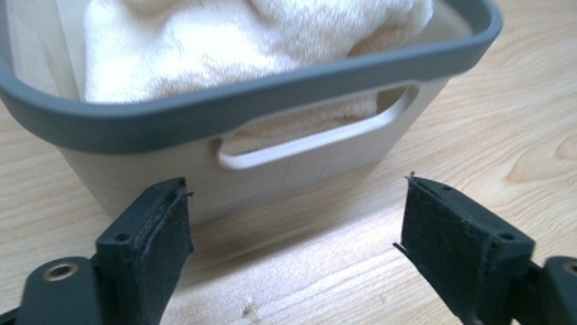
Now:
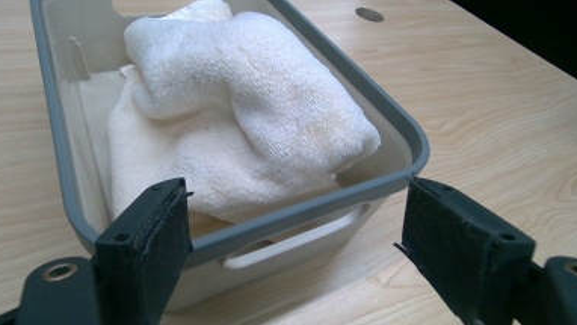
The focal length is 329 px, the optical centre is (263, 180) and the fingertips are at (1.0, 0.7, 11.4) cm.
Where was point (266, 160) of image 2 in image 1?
[278, 25]
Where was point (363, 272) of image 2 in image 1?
[397, 199]
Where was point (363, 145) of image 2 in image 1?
out of view
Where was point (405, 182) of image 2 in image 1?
[468, 58]
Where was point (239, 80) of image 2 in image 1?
out of view
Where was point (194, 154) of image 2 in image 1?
[183, 31]
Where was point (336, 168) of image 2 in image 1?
[375, 31]
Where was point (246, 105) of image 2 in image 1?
out of view
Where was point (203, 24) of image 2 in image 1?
out of view
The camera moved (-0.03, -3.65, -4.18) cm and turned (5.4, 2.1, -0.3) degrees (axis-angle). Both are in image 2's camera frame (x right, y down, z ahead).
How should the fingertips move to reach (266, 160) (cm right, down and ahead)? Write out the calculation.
In image 1: (278, 25)
Lens distortion: small
Corrected for the turn = (278, 25) rotated by (-5.4, -2.1, 0.3) degrees = (266, 62)
Shift in y = 62 − 160 = -98 px
Pixels from centre = 62 − 180 = -118 px
Depth = (focal length × move down − pixels from centre × move ahead) ÷ shift = (329 × (-3.65) − (-118) × (-4.18)) ÷ (-98) = (-1200.85 − 493.24) ÷ (-98) = -1694.09 ÷ (-98) = 17.3 cm
Right of the camera = (x − centre x) × depth ÷ focal length = (266 − 263) × 17.3 ÷ 329 = 0.2 cm
Down from the camera = (y − centre y) × depth ÷ focal length = (160 − 180) × 17.3 ÷ 329 = -1.1 cm
Offset = (right, down, depth) − fingertips = (0.2, -1.1, 17.3) − (1.0, 0.7, 11.4) = (-0.8, -1.8, 5.9) cm
Between the fingers? no
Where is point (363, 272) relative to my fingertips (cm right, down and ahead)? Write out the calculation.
In image 1: (397, 199)
Lens distortion: small
Corrected for the turn = (397, 199) rotated by (-5.4, -2.1, 0.3) degrees = (384, 231)
Shift in y = 231 − 272 = -41 px
Pixels from centre = 231 − 180 = 51 px
Depth = (focal length × move down − pixels from centre × move ahead) ÷ shift = (329 × (-3.65) − 51 × (-4.18)) ÷ (-41) = (-1200.85 − (-213.18)) ÷ (-41) = -987.67 ÷ (-41) = 24.1 cm
Right of the camera = (x − centre x) × depth ÷ focal length = (363 − 263) × 24.1 ÷ 329 = 7.3 cm
Down from the camera = (y − centre y) × depth ÷ focal length = (272 − 180) × 24.1 ÷ 329 = 6.7 cm
Offset = (right, down, depth) − fingertips = (7.3, 6.7, 24.1) − (1.0, 0.7, 11.4) = (6.3, 6.0, 12.7) cm
Between the fingers? no
